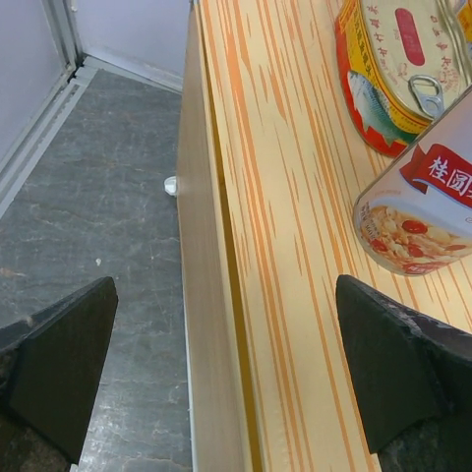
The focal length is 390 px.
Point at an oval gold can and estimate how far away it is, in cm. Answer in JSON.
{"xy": [404, 64], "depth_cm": 24.0}
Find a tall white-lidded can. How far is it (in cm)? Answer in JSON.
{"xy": [461, 191], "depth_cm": 16.0}
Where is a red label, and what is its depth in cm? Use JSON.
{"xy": [406, 24], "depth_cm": 25.5}
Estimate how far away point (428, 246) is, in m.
0.192
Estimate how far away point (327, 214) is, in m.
0.228
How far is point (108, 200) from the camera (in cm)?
55.6
